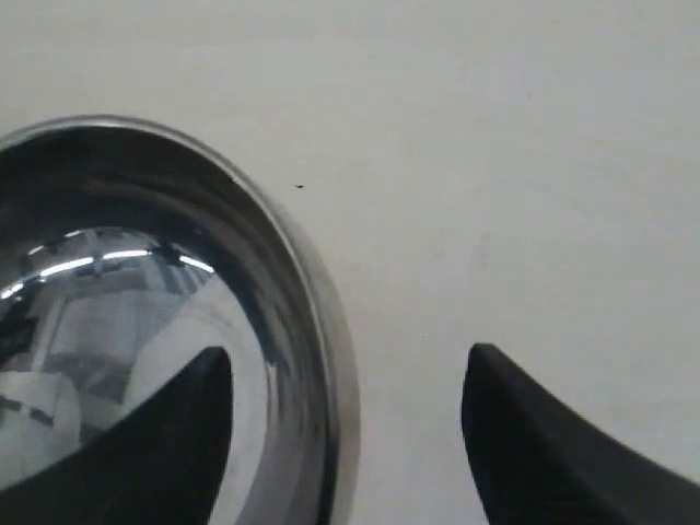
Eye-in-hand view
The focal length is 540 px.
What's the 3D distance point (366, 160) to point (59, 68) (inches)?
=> 5.9 inches
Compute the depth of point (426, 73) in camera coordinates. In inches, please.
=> 7.3 inches
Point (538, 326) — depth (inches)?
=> 6.0 inches
